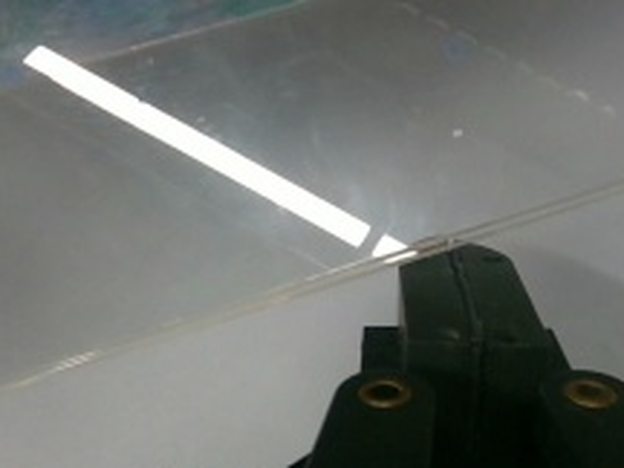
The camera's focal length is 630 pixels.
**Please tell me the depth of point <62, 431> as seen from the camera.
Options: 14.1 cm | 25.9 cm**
14.1 cm

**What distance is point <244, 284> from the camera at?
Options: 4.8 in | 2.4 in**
4.8 in

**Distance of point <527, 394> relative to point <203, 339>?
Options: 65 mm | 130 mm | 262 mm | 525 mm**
65 mm

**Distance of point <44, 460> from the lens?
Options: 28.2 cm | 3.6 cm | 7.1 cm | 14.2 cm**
14.2 cm

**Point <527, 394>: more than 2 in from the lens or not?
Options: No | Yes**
Yes

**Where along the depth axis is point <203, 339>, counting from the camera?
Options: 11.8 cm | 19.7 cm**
11.8 cm

